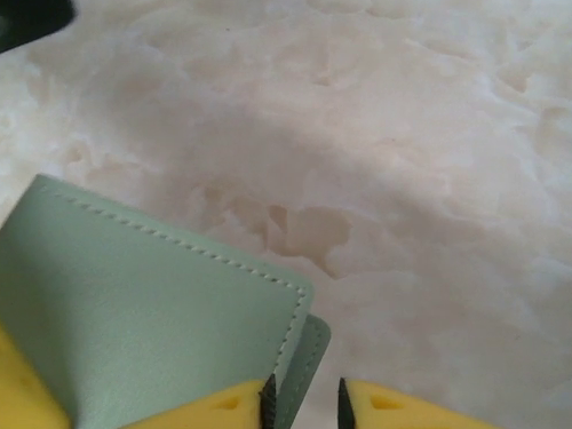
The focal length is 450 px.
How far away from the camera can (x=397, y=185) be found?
19.0cm

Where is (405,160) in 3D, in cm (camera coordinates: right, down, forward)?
(5.1, -2.3, 19.2)

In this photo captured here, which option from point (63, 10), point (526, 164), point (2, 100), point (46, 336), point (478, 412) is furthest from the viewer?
point (2, 100)

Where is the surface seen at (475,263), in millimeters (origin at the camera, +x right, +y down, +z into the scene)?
(73, 19, 169)

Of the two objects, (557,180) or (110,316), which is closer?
(110,316)

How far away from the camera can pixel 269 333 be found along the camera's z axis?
0.102 meters

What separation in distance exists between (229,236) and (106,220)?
0.108 m

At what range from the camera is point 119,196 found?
238 millimetres

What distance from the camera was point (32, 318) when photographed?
97 mm

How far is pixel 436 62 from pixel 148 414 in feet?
0.602

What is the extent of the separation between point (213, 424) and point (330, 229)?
13.0 centimetres

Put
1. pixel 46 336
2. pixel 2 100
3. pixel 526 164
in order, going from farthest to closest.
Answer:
pixel 2 100 → pixel 526 164 → pixel 46 336

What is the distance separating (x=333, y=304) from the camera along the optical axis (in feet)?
0.596

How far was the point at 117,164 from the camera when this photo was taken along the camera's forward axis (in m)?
0.246

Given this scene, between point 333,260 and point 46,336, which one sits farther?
point 333,260

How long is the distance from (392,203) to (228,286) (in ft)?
0.345

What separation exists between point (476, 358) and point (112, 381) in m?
0.123

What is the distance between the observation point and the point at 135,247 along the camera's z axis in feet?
0.333

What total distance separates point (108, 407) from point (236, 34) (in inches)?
8.19

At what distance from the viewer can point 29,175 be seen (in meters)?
0.266

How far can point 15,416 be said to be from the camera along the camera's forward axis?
0.085m

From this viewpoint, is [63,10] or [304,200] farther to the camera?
[304,200]

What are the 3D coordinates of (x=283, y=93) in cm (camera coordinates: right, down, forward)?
(-0.1, -6.0, 22.6)
